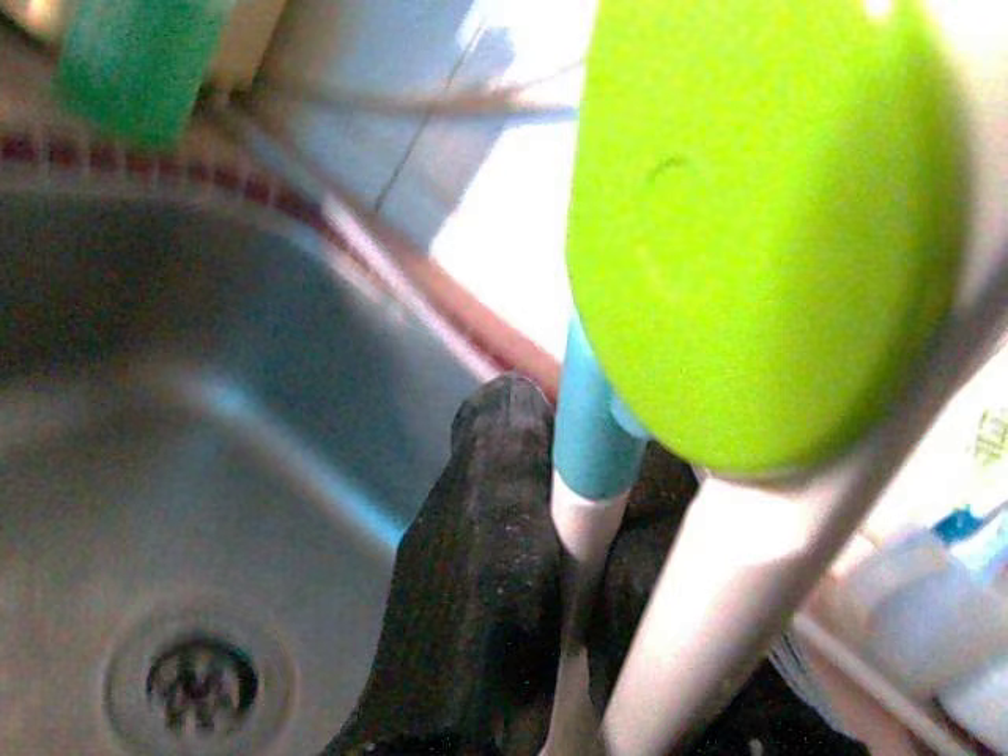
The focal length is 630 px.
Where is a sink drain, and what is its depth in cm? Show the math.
Pixel: (197, 684)
Edges: (107, 681), (290, 681)
Apparent size = 290 - 107 = 183 px
Physical size ≈ 8.0 cm
Depth = focal length * physical size / apparent size = 630 * 8.0 / 183 = 27.5 cm
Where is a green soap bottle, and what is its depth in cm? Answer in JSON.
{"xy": [134, 59], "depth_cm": 30.4}
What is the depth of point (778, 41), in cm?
3.9
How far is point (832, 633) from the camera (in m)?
0.331
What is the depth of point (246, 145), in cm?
41.1
